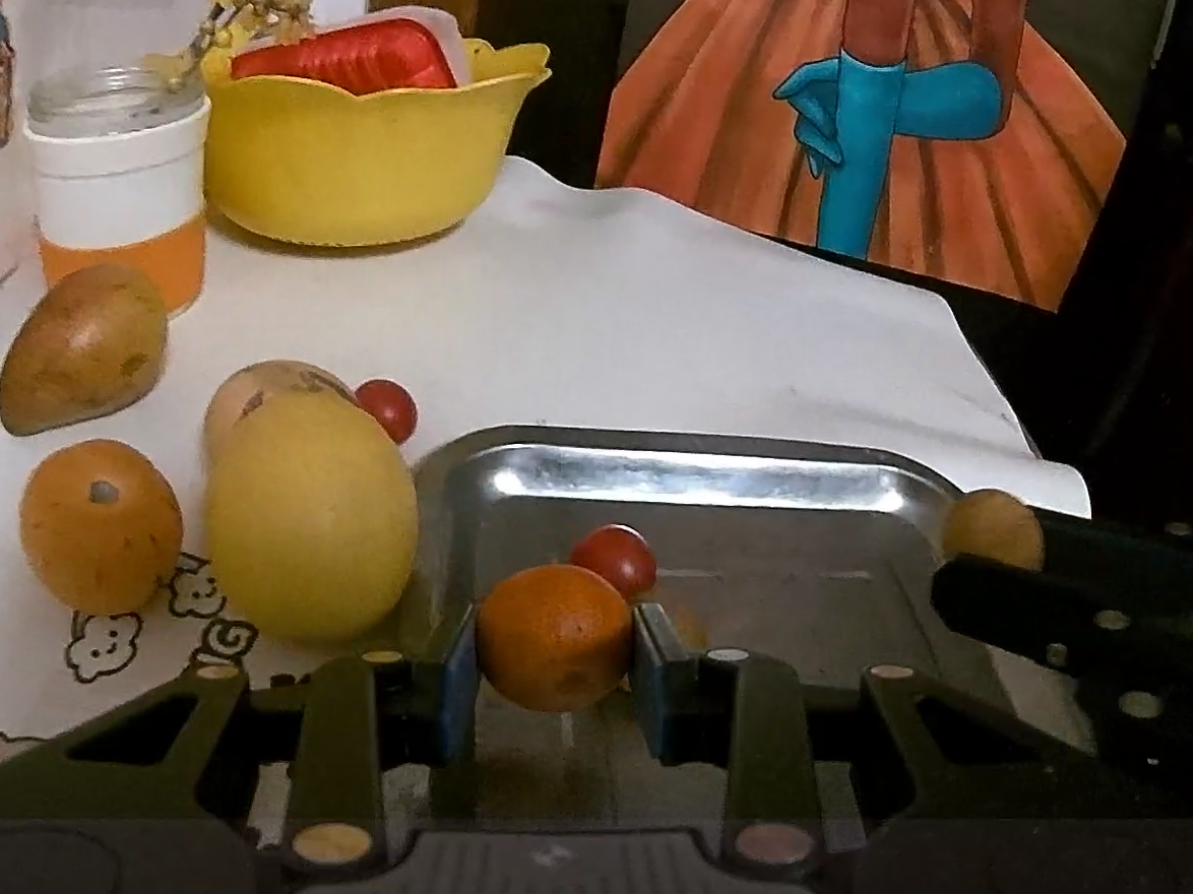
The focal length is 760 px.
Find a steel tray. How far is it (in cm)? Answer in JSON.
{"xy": [709, 472], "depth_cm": 25.8}
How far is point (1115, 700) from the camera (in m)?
0.107
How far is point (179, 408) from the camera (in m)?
0.257
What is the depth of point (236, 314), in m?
0.315
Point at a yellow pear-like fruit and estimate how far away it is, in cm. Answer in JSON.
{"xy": [310, 528], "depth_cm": 16.3}
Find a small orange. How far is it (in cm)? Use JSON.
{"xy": [555, 638], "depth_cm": 13.9}
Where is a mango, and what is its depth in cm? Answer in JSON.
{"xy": [81, 345], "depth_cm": 21.8}
